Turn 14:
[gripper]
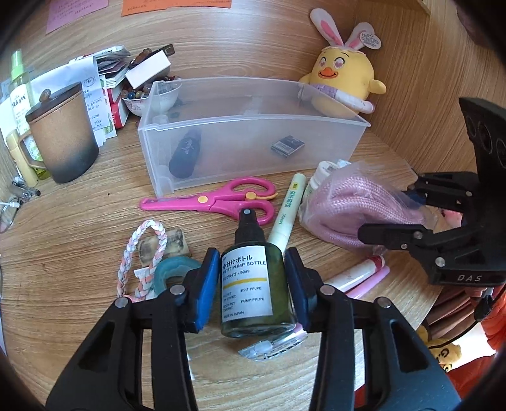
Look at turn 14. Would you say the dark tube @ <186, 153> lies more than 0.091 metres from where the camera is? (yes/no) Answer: yes
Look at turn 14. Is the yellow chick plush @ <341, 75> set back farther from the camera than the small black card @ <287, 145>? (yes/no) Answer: yes
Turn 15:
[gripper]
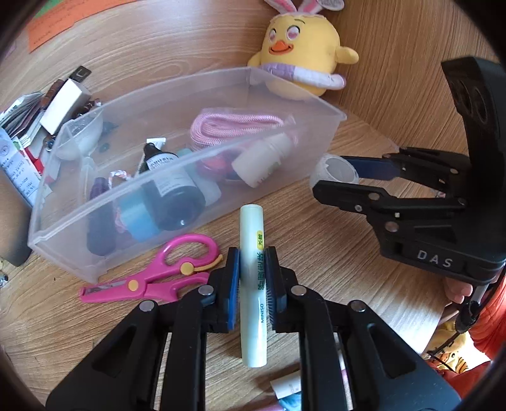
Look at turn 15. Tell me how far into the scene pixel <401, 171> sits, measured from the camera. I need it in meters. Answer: 0.124 metres, roughly.
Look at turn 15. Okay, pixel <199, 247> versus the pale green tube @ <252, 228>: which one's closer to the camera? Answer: It looks like the pale green tube @ <252, 228> is nearer.
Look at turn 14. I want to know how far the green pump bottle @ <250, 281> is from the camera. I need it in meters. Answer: Approximately 0.094 metres.
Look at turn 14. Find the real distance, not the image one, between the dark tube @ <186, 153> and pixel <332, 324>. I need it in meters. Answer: Just about 0.156 metres.
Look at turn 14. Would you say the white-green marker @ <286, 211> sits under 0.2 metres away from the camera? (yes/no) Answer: yes
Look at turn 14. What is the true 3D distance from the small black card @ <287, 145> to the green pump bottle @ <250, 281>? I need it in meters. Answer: Approximately 0.144 metres.
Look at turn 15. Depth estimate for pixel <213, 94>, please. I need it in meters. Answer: Approximately 0.224 metres.
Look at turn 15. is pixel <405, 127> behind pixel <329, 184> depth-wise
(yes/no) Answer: yes
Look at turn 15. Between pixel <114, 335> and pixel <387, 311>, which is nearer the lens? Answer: Should be pixel <114, 335>.
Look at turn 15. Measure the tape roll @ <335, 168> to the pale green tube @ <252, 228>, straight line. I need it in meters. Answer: approx 0.085 metres
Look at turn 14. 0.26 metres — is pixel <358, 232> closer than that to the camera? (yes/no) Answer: yes
